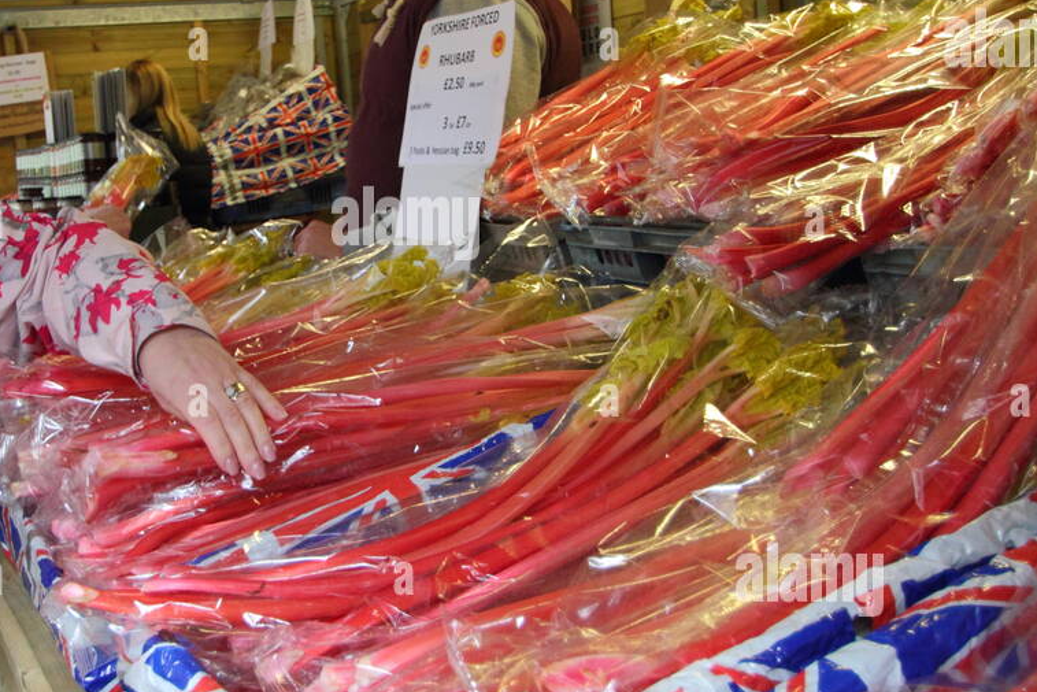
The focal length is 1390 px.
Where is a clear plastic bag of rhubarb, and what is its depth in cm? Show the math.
Position in the image: (481, 511)
Edges: (192, 644), (844, 346)
Size in pixels = √((844 - 192)² + (644 - 346)²) = 717 px
Real size ≈ 54.9 cm
Distance = focal length × real size / size in pixels = 1390 × 54.9 / 717 = 106.4 cm
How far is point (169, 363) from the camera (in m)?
1.166
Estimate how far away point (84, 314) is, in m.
1.257
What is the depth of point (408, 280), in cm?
144.3
